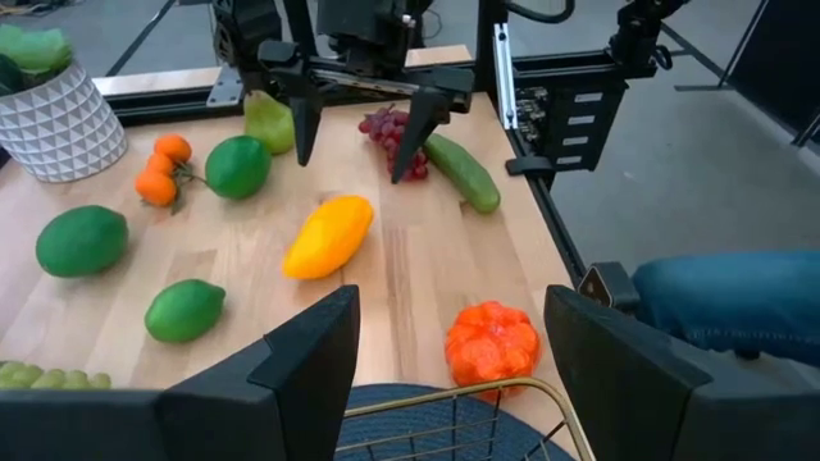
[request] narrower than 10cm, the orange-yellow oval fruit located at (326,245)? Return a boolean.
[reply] True
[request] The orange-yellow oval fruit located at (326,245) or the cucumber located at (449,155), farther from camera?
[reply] The cucumber.
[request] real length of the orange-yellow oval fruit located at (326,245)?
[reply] 10.0cm.
